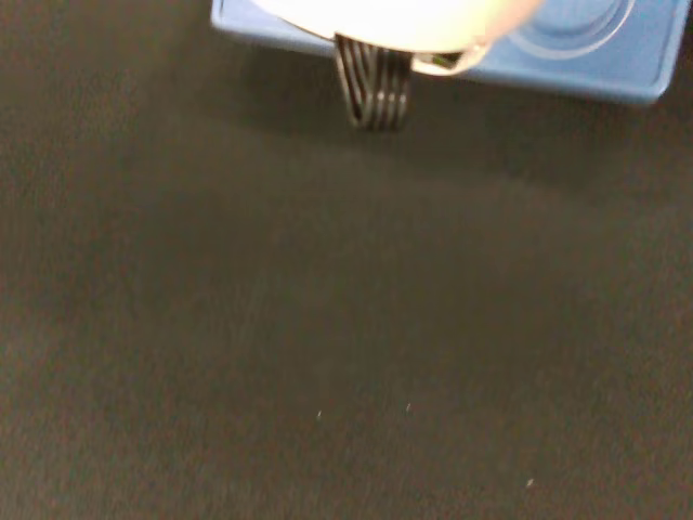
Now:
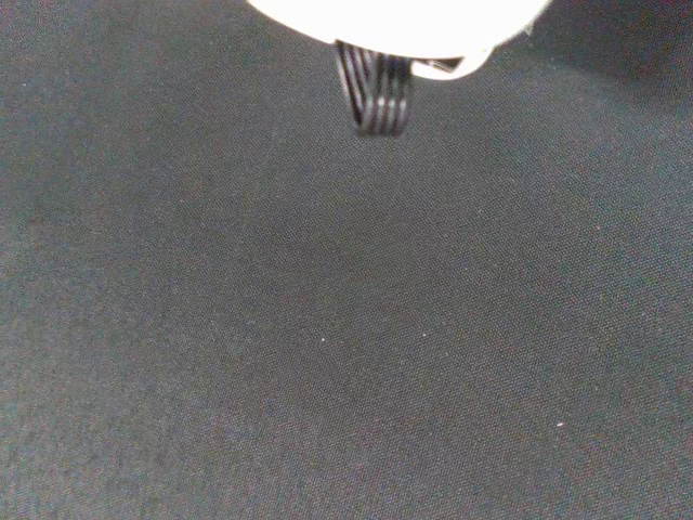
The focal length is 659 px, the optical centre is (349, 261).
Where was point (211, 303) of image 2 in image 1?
[219, 386]
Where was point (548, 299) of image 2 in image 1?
[513, 370]
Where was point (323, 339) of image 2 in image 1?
[319, 414]
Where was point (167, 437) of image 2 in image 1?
[182, 510]
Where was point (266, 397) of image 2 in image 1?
[270, 469]
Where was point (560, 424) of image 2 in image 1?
[530, 481]
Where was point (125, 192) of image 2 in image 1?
[142, 291]
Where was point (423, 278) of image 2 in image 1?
[405, 356]
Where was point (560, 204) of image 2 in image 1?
[518, 287]
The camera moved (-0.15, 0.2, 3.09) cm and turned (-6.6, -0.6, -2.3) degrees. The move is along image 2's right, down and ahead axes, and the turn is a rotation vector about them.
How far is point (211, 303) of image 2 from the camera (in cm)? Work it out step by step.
In image 1: (219, 386)
Lens distortion: small
With the camera's turn undone = (219, 386) rotated by (6.6, 0.6, 2.3) degrees = (225, 303)
Shift in x = 225 - 211 = 14 px
Pixels from centre = 225 - 349 = -124 px
Depth = (focal length * move right - pixels from centre * move ahead) / shift = (659 * (-0.15) - (-124) * 3.09) / 14 = (-98.85 - (-383.16)) / 14 = 284.31 / 14 = 20.3 cm
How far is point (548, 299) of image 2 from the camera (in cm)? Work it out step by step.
In image 1: (513, 370)
Lens distortion: small
With the camera's turn undone = (513, 370) rotated by (6.6, 0.6, 2.3) degrees = (515, 300)
Shift in x = 515 - 548 = -33 px
Pixels from centre = 515 - 349 = 166 px
Depth = (focal length * move right - pixels from centre * move ahead) / shift = (659 * (-0.15) - 166 * 3.09) / (-33) = (-98.85 - 512.94) / (-33) = -611.79 / (-33) = 18.5 cm
